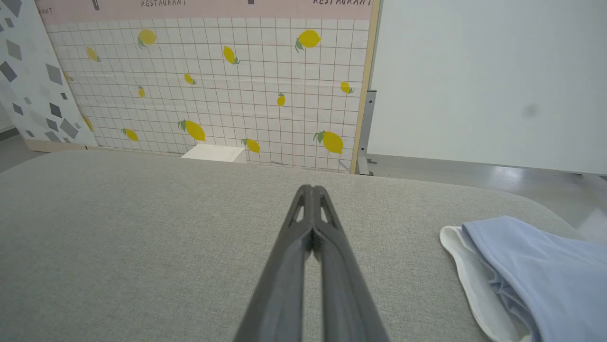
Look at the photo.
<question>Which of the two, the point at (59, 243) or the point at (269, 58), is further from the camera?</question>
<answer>the point at (269, 58)</answer>
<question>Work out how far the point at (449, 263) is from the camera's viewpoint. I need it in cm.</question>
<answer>26.3cm</answer>
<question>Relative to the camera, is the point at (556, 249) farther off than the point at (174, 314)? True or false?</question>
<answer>true</answer>
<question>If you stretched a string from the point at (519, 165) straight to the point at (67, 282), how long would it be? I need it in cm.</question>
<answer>146.4cm</answer>
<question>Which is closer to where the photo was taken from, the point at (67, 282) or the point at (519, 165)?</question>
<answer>the point at (67, 282)</answer>
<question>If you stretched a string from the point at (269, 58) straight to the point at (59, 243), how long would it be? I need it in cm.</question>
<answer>74.2cm</answer>
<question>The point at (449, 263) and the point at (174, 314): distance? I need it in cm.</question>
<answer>29.1cm</answer>
